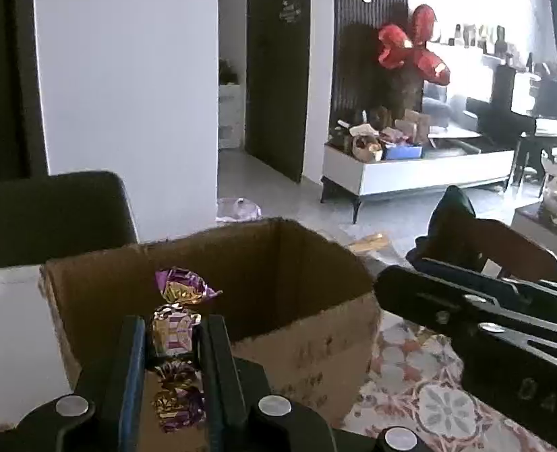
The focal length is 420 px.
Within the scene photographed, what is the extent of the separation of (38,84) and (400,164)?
2.081 m

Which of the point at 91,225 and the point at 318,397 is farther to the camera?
the point at 91,225

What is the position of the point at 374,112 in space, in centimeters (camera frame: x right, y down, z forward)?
(67.1, -74.5, 267.2)

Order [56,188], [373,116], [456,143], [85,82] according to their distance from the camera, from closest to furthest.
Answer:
1. [56,188]
2. [85,82]
3. [373,116]
4. [456,143]

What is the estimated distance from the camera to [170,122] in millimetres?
1333

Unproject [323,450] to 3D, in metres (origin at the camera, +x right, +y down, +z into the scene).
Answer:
(0.010, 0.040, 0.067)

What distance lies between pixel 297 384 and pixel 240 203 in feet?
5.759

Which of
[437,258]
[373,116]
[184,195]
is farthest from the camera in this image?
[373,116]

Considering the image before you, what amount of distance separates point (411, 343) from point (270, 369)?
28.6cm

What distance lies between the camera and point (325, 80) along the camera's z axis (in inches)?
101.54

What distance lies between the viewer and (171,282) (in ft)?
0.451

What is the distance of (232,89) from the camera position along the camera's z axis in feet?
11.375

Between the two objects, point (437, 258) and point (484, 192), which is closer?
point (437, 258)

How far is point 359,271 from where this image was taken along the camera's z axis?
1.102 feet

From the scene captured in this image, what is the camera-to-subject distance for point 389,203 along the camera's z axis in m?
2.856

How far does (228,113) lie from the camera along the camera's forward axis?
11.640 ft

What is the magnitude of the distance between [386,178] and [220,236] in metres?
2.245

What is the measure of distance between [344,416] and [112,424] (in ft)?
1.117

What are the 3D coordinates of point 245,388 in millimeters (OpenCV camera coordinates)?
(-6, 37, 90)

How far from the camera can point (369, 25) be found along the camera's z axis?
246.5cm

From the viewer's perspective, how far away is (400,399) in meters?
0.398

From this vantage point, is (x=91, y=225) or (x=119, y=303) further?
(x=91, y=225)

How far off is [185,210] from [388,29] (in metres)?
1.881
